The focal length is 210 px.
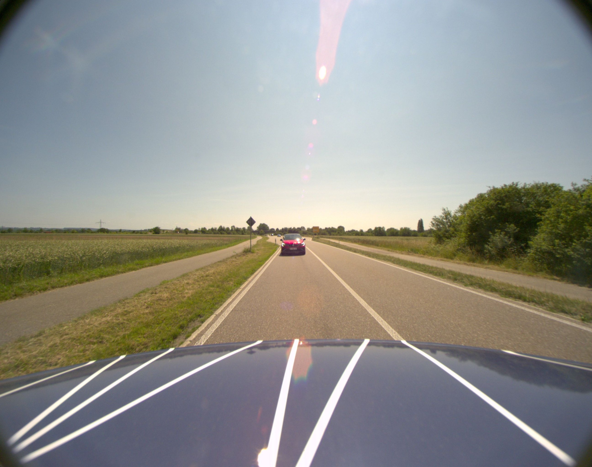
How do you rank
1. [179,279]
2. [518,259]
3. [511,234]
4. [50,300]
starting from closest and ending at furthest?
[50,300], [179,279], [518,259], [511,234]

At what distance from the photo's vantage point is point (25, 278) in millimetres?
7550

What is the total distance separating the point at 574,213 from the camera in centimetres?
818

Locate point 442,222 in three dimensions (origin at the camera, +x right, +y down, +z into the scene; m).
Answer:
(16.64, -1.51, 23.89)

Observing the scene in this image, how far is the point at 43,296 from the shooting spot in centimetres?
610

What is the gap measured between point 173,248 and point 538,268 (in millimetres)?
21822

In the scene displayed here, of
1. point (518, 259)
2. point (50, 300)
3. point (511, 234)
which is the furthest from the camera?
point (511, 234)

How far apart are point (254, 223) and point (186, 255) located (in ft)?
18.0

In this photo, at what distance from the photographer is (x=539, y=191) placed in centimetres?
1345

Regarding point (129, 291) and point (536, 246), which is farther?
point (536, 246)

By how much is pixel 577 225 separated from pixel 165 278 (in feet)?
53.8

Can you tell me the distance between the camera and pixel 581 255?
7965mm

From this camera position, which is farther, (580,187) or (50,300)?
(580,187)

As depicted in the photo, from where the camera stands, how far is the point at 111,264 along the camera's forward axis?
34.0 feet

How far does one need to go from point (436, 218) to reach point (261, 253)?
20926 mm

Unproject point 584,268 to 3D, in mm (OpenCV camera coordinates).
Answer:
(10670, 1233, 7717)

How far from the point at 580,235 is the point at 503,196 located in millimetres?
5686

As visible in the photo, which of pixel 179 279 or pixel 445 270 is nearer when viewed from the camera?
pixel 179 279

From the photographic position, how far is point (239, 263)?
12.1 m

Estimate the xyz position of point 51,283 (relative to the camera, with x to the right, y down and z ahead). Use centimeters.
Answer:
(-850, 164, 719)

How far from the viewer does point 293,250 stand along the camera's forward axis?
14728 millimetres

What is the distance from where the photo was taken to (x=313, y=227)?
7860 cm

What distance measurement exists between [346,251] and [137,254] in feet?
47.9
